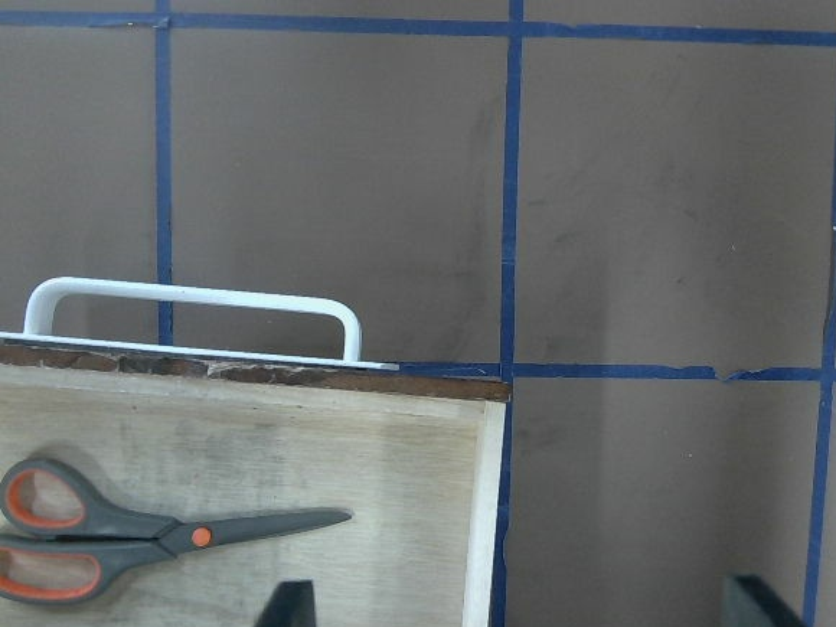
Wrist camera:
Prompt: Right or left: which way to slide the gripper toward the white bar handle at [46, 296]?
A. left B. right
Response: A

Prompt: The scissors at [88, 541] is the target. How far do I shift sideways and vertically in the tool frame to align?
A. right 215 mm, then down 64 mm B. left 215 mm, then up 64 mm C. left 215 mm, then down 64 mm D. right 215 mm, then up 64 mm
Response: C

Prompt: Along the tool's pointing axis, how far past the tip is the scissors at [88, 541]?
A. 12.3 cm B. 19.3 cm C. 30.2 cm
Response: B

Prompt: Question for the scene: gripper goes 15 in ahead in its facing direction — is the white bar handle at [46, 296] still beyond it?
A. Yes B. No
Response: B

